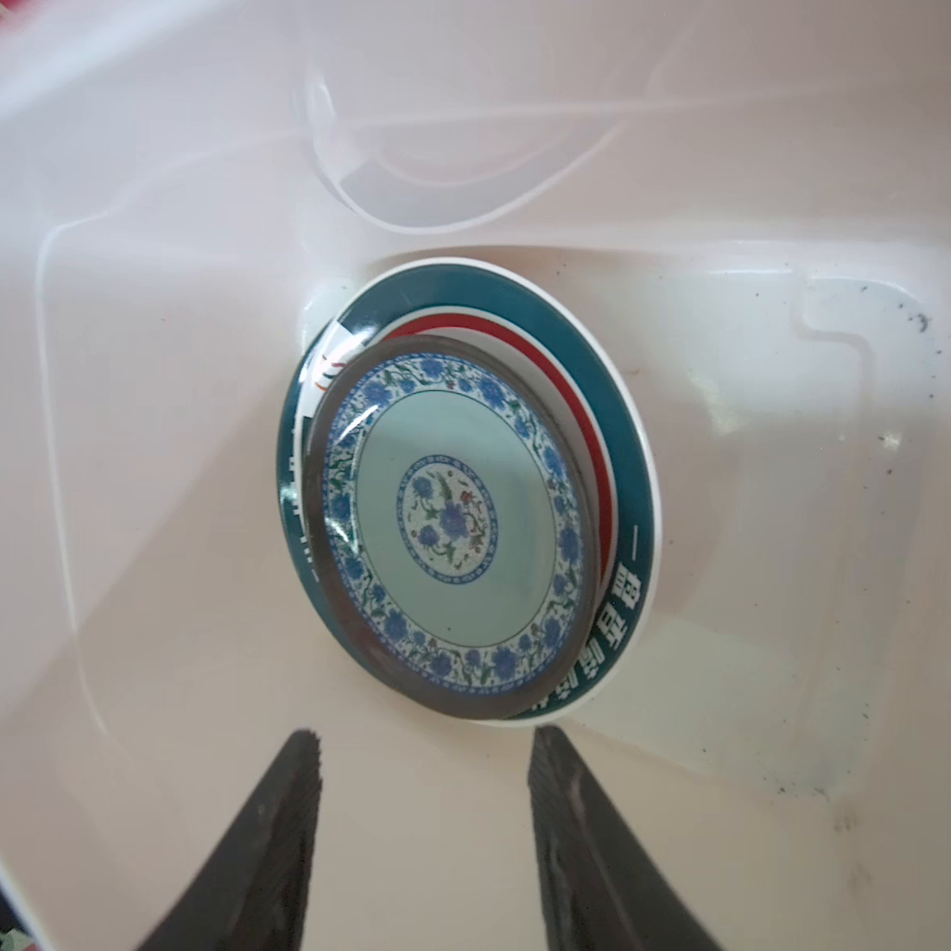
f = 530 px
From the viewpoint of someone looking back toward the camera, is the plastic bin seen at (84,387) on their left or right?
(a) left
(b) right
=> (b) right
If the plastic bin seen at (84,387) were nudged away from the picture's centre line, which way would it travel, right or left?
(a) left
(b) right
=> (a) left
